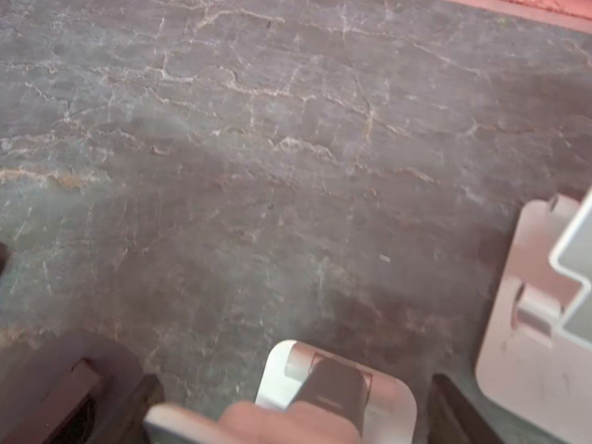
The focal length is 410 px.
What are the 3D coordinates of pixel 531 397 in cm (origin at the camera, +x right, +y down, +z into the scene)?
(11.5, 7.9, 21.3)

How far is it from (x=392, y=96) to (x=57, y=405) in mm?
266

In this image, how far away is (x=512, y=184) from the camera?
257 millimetres

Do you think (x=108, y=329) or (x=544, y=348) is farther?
(x=108, y=329)

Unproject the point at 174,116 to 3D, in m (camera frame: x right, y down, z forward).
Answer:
(-0.092, -0.076, 0.299)

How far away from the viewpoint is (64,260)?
26.6cm

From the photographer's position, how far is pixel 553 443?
21.1cm

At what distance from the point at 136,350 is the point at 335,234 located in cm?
13.2

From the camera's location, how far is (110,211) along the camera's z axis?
276mm

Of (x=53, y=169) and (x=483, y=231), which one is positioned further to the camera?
(x=53, y=169)

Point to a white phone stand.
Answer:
(338, 402)

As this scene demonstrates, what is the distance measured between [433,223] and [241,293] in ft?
0.404

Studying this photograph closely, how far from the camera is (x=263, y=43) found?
0.318 metres

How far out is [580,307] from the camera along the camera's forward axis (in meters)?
0.177

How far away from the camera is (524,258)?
23.6 cm

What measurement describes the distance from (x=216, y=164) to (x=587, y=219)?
0.691ft

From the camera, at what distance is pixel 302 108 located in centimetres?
29.1

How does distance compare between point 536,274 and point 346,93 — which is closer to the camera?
point 536,274
